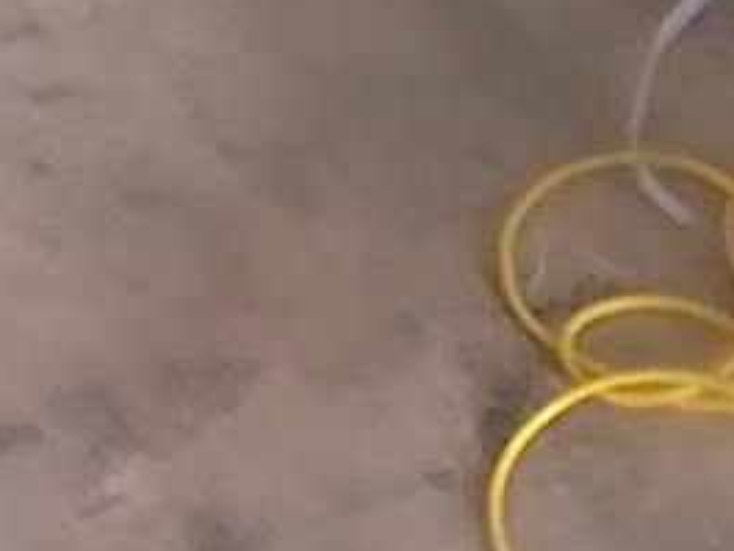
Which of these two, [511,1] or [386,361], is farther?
[511,1]

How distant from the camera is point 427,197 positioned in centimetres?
112.1

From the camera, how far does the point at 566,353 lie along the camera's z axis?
1025 millimetres

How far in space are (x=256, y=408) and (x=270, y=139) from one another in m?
0.236

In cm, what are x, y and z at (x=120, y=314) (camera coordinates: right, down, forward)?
(-15.6, 2.5, 108.1)

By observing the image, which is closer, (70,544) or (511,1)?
(70,544)

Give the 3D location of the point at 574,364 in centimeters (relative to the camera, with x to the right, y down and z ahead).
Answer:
(12.8, 5.4, 102.0)

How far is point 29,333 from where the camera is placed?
1.074m

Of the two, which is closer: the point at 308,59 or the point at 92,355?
the point at 92,355

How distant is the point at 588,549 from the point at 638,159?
0.984 feet

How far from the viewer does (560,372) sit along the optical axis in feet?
3.356

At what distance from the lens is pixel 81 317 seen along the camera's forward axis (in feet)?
3.543

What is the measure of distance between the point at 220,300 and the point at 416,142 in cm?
18.2

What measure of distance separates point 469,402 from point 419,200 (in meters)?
0.169

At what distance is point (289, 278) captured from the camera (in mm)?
1086

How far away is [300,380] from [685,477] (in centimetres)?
24.3

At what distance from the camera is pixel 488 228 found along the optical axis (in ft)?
3.604

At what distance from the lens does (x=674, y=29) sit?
3.880ft

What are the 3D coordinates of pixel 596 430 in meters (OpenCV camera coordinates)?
(0.138, 0.093, 0.995)

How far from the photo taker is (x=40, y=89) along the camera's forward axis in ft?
4.034

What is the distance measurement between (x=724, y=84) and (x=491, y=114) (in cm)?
16.2
